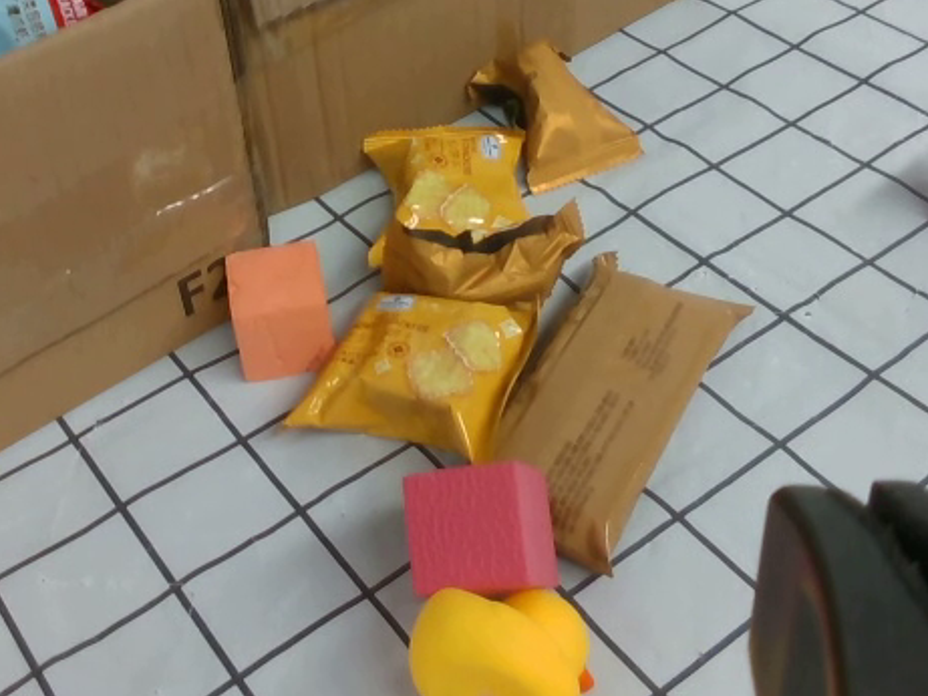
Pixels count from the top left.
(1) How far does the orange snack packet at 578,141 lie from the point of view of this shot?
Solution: About 534mm.
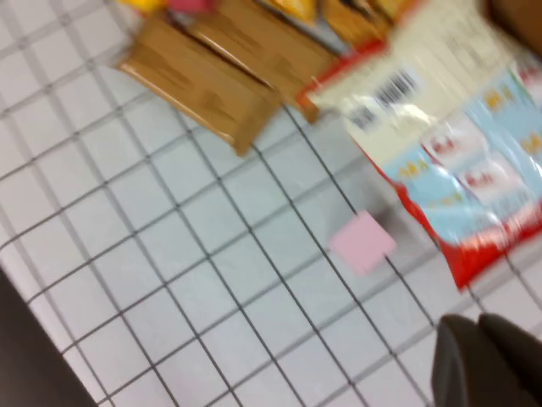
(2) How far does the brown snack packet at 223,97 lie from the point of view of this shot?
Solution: About 410mm.
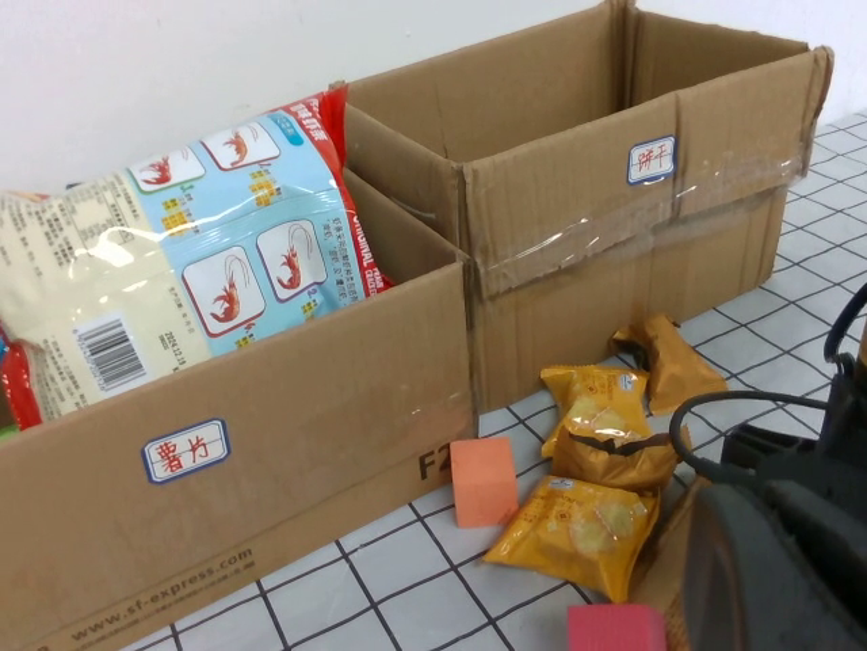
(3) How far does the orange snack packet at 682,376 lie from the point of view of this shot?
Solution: About 541mm.
